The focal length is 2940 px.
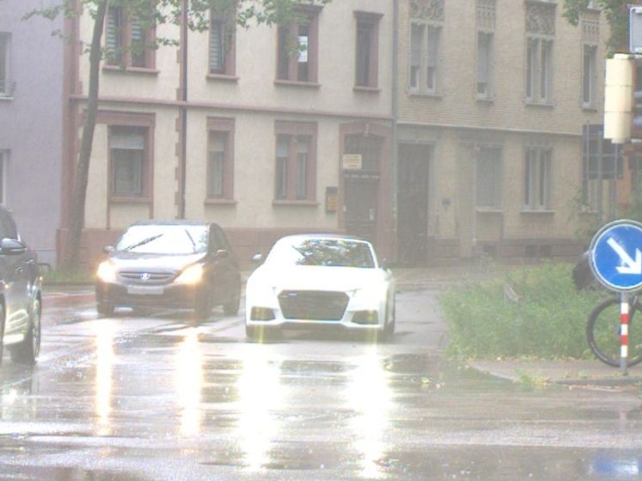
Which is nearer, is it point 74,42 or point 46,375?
point 46,375

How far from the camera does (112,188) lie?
67755mm

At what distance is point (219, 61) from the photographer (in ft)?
255

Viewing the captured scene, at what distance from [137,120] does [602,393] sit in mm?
47717

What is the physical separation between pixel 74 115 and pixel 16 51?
2762mm

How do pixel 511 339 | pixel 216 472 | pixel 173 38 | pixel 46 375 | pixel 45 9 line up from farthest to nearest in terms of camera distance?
pixel 173 38 → pixel 45 9 → pixel 511 339 → pixel 46 375 → pixel 216 472

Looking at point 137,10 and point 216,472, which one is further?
point 137,10

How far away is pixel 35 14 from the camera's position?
71.0 m

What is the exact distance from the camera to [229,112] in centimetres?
7832

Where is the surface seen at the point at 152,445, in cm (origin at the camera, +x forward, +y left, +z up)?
(1754, 100, -122)

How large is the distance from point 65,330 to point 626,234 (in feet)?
19.6

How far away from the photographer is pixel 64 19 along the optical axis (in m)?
72.0

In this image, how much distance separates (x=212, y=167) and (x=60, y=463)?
61.4 m

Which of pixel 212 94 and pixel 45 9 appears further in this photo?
pixel 212 94

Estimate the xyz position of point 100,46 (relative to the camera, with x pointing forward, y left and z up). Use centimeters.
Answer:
(7308, 547, 479)

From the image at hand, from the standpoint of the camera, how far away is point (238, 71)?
78.3 m

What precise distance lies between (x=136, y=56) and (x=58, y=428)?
49.7 meters

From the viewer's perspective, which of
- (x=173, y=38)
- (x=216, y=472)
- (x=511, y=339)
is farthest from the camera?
(x=173, y=38)

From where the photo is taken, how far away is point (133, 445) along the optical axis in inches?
687

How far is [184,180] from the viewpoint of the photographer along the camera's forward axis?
250 feet

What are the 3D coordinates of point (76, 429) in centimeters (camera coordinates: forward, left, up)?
(1909, 159, -121)

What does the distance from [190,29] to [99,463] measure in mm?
60602

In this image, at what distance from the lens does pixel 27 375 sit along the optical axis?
1060 inches
